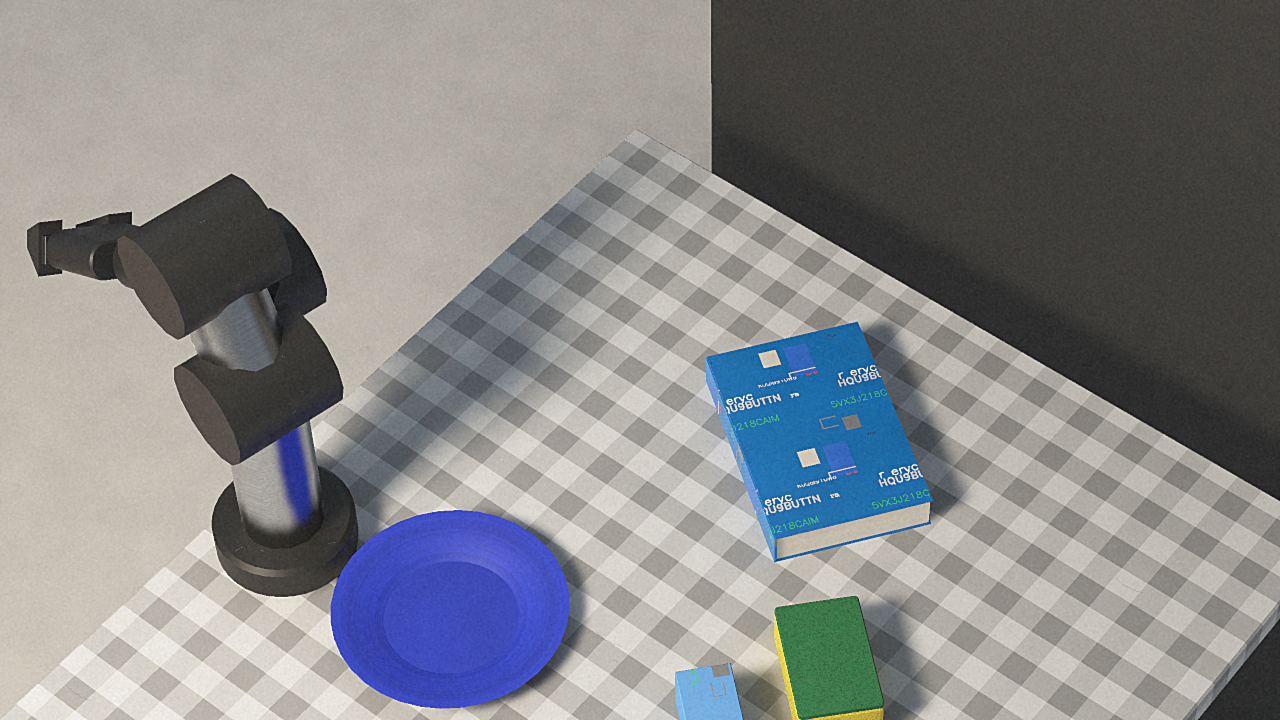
The estimated depth of the book at (817, 441) from the camera is 2.50 m.
The distance separating the plate at (449, 609) and the sponge at (827, 661) is roughly 0.30 m.
For the sponge at (827, 661) versus the surface at (139, 167), closer to the camera is the sponge at (827, 661).
Measured from the camera, the closer of the surface at (811, 675) and the surface at (318, 328) is the surface at (811, 675).
The plate at (449, 609) lies at roughly 2.44 m from the camera.
In the comparison between the surface at (299, 317) and the surface at (1276, 629), the closer to the camera is the surface at (299, 317).
